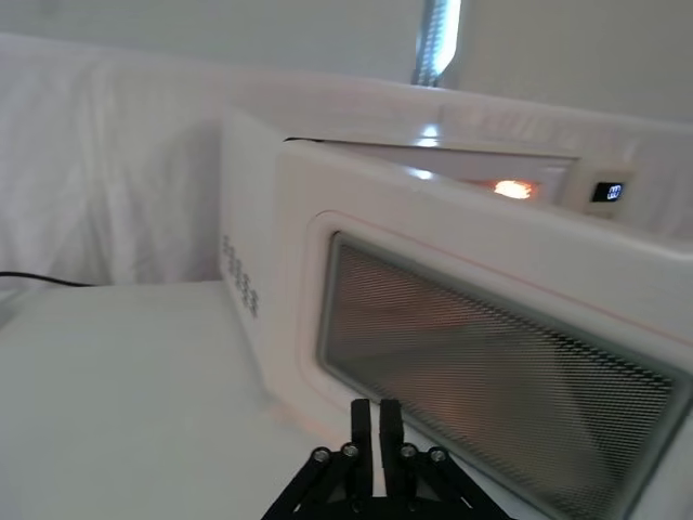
From the viewpoint of this photo, the spot at pixel (101, 343) is 0.478 metres away.
The camera's distance to the spot at pixel (413, 300) comes out to 0.290 metres.
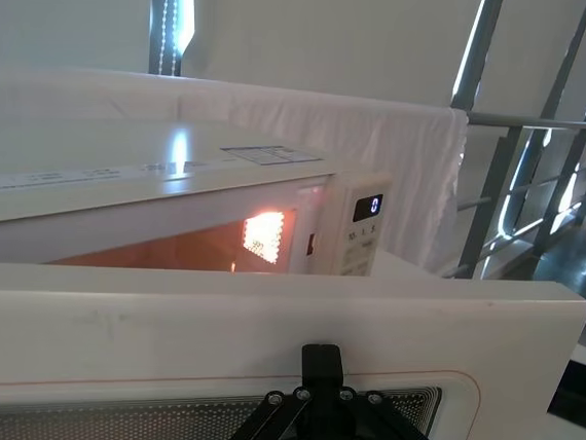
From the viewpoint of this photo, the spot at pixel (472, 101) is 1.773 metres away.
The camera's distance to the spot at pixel (558, 226) comes out to 3.461 metres.
